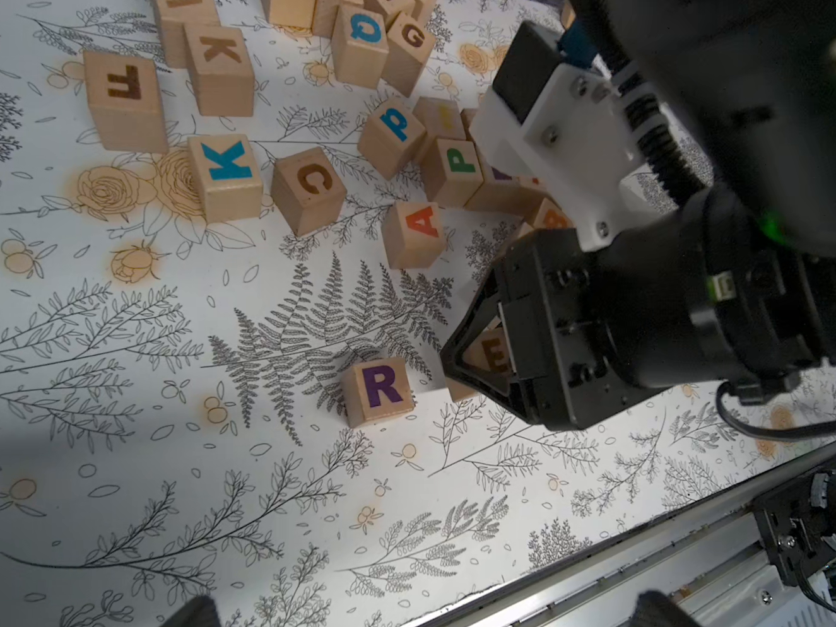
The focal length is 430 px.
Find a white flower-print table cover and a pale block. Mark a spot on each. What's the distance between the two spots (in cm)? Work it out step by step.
White flower-print table cover: at (84, 447), depth ~ 19.2 cm
Pale block: at (228, 179), depth ~ 21.7 cm
Offset across the image ~ 13.5 cm
Depth offset = 21.7 - 19.2 = 2.5 cm
Distance = sqrt(offset across the image**2 + depth offset**2) = sqrt(13.5**2 + 2.5**2) = 13.7 cm
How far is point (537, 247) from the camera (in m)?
0.141
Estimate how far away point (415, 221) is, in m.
0.259
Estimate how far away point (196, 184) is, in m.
0.227
